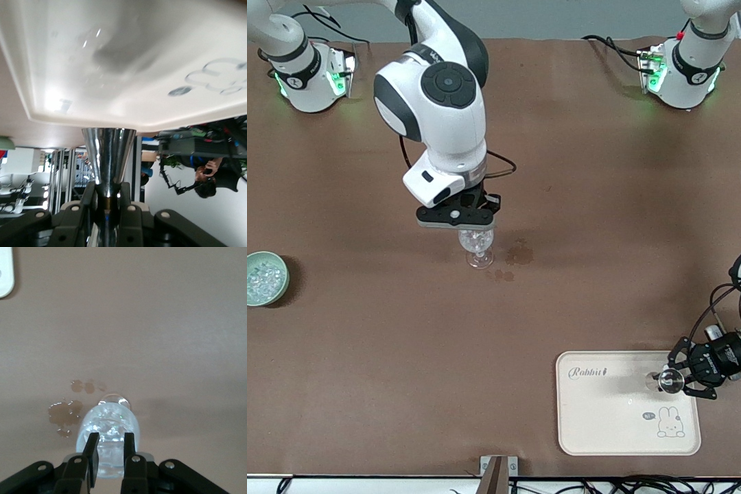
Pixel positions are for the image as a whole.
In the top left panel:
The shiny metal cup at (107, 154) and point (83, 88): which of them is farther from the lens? point (83, 88)
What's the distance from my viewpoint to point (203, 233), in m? 0.095
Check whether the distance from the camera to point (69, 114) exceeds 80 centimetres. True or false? False.
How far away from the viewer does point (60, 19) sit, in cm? 9.6
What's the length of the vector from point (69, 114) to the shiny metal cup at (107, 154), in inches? 8.2
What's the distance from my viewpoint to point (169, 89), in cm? 18.7
